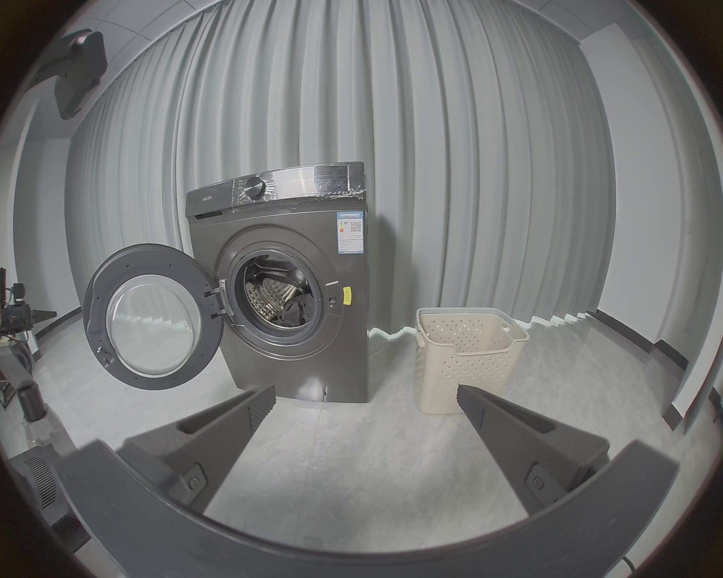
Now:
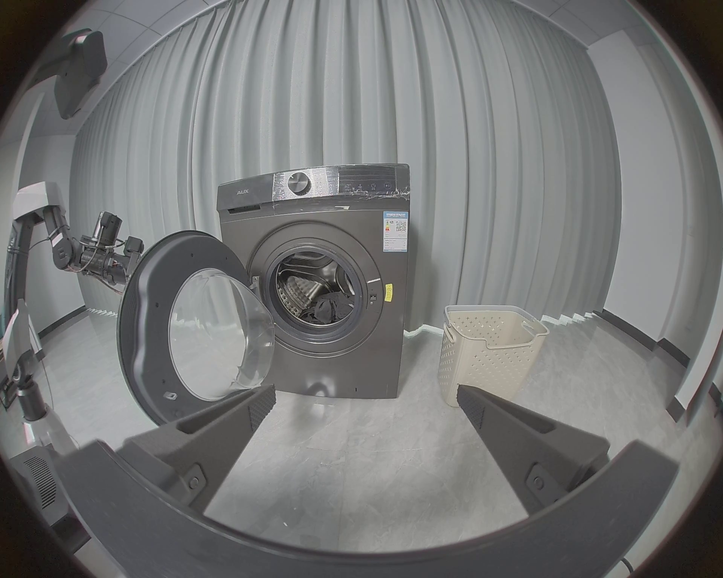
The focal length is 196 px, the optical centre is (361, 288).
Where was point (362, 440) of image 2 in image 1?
[328, 444]
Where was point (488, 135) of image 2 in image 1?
[470, 130]
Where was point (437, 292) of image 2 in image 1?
[418, 293]
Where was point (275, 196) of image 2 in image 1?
[234, 202]
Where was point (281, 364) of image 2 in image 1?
[252, 366]
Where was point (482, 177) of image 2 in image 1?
[464, 173]
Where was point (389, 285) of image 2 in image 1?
[347, 287]
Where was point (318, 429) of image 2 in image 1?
[287, 431]
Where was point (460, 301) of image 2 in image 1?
[442, 302]
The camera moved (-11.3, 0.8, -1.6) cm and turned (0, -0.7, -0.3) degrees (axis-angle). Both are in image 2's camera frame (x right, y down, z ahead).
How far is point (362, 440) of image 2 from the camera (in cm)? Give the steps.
Match in image 1: (328, 444)
Lens distortion: too large to triangulate
Depth by eye ≈ 57.3 cm
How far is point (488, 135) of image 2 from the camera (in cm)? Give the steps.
Match in image 1: (470, 130)
Lens distortion: too large to triangulate
Depth by eye ≈ 80.6 cm
